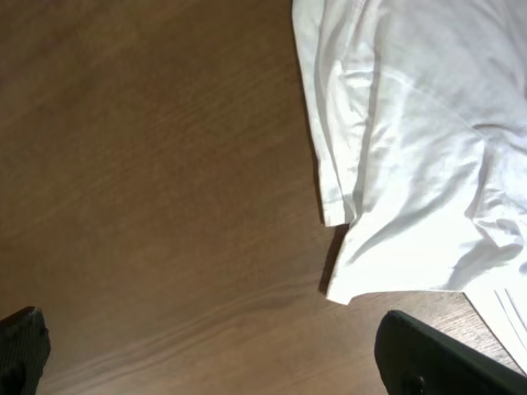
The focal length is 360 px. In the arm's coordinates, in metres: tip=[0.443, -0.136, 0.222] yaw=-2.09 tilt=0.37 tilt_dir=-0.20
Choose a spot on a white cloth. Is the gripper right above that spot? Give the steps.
White cloth: pixel (436, 75)
Going straight down, the gripper lands at: (243, 214)
Error right in the picture ≈ 0.154 m
Error up in the picture ≈ 0.118 m
Picture right, in the arm's axes = (cos(yaw), sin(yaw)) = (cos(-2.09), sin(-2.09)) = (-0.496, -0.868)
Picture up, in the arm's axes = (-sin(yaw), cos(yaw)) = (0.868, -0.496)
Move = error right × picture right + error up × picture up = 0.154 × (-0.496, -0.868) + 0.118 × (0.868, -0.496) = (0.026, -0.192) m
Goal = tip + move = (0.443, -0.136) + (0.026, -0.192) = (0.469, -0.328) m
Distance to move = √(0.026² + (-0.192)²) = 0.194 m
Lined up (within 0.02 m)? 0.194 ≥ 0.02, so no
